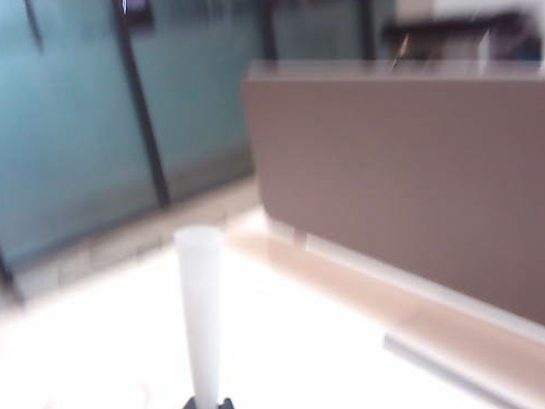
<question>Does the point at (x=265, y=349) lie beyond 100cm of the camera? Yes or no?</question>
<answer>No.</answer>
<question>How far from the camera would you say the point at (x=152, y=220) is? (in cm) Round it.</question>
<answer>Around 333cm.</answer>
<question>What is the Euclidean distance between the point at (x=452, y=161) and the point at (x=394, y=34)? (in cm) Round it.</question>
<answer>Around 70cm.</answer>
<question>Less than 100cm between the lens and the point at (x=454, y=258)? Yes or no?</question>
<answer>Yes.</answer>
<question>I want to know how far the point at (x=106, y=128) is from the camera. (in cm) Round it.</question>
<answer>Around 298cm.</answer>
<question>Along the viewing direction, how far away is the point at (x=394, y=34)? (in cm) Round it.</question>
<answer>Around 123cm.</answer>
